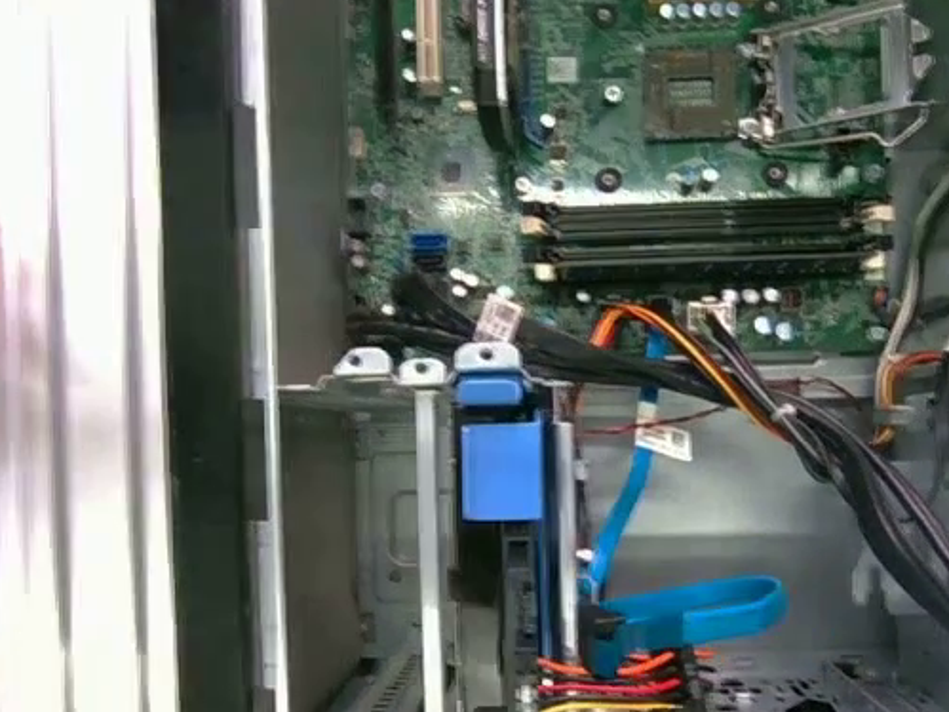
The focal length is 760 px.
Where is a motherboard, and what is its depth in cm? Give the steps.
Position in the image: (561, 151)
Opposite edges: (352, 169), (887, 169)
Size in pixels = 887 − 352 = 535 px
Real size ≈ 24.6 cm
Distance = focal length × real size ÷ size in pixels = 760 × 24.6 ÷ 535 = 34.9 cm
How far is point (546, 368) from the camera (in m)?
0.29
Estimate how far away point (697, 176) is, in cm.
34.2
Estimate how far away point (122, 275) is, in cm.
37.8
